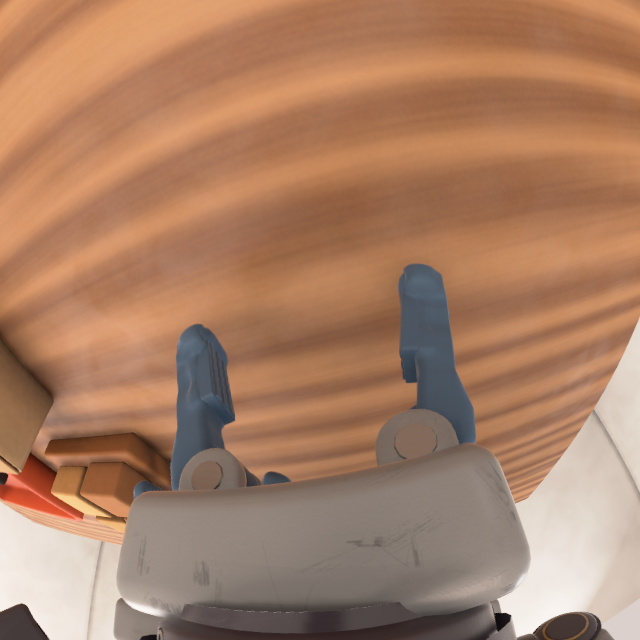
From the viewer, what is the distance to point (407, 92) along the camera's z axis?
9.3 centimetres

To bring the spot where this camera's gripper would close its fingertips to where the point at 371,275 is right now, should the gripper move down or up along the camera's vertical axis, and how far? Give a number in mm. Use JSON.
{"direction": "up", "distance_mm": 19}

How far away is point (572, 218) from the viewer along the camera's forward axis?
125mm

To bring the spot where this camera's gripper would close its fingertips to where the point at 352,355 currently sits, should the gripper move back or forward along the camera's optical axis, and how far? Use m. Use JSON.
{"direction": "forward", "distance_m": 0.049}

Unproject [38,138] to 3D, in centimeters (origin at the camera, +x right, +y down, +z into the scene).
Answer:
(-12.5, -8.1, 8.3)

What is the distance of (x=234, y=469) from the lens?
0.068 meters

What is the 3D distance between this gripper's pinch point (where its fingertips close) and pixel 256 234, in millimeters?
40

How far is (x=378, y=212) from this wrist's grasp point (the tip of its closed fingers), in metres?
0.052

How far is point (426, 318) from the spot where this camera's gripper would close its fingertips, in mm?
49

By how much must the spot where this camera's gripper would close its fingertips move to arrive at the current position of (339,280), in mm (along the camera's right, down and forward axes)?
(14, -16, 20)

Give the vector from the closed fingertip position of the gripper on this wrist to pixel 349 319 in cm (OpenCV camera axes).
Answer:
(2.0, 0.1, 3.4)

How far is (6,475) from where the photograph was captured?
292 millimetres

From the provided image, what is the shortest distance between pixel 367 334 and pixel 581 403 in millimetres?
279

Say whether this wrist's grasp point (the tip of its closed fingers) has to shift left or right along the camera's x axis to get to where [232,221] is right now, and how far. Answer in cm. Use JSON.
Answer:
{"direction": "left", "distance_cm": 3.0}

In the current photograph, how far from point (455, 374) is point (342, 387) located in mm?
120

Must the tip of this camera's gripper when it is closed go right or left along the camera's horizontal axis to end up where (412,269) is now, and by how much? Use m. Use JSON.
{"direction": "right", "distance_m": 0.037}

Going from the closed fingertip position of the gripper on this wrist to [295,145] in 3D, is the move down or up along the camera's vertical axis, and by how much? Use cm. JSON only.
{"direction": "up", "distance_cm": 6.3}

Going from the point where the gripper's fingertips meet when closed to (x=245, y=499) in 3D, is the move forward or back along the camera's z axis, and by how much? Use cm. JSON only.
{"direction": "back", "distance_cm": 7.7}

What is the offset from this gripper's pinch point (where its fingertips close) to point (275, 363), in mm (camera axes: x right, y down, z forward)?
(-19, 26, 49)

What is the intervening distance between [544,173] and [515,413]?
0.206 metres
